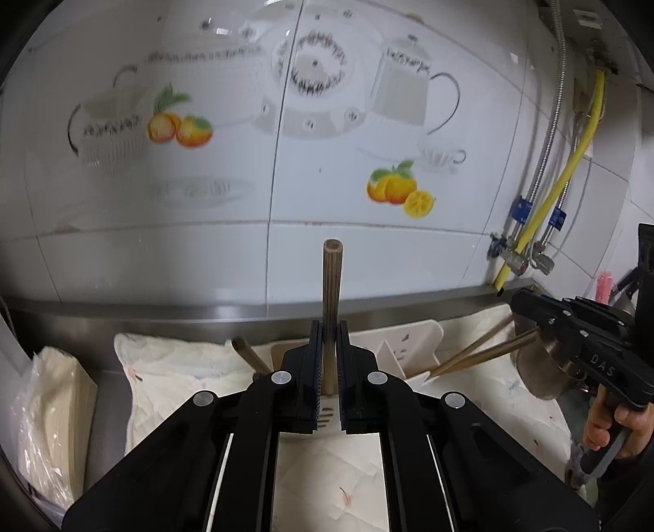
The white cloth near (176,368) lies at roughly 25 cm from the camera.
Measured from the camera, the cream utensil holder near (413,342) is 29 cm away.
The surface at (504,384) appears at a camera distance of 36 cm.
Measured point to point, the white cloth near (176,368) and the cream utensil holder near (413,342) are 30 cm apart.
